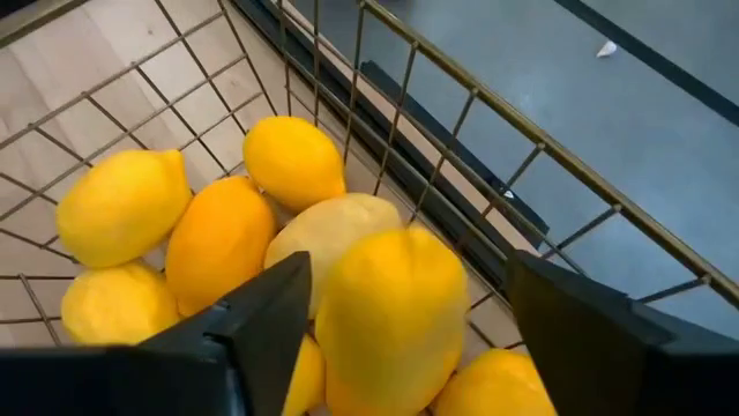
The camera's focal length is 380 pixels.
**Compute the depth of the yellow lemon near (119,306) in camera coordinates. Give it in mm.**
about 181 mm

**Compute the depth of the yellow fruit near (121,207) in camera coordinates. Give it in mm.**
about 179 mm

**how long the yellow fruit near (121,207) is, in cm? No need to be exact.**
about 7 cm

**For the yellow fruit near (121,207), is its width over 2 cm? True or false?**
true

